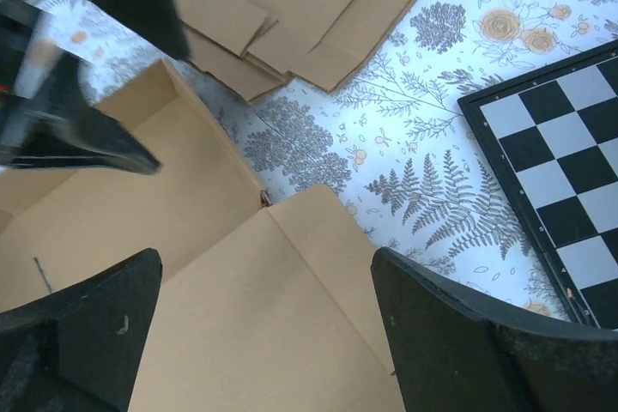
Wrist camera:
[INFO] the cardboard @ (268, 342) distance from lens: 32.3 cm
[INFO] lateral move to align with the checkered board @ (548, 118): Right 25.7 cm
[INFO] lateral gap to the cardboard @ (268, 342): Right 0.1 cm
[INFO] fingertip plane to the checkered board @ (548, 118): 19.8 cm
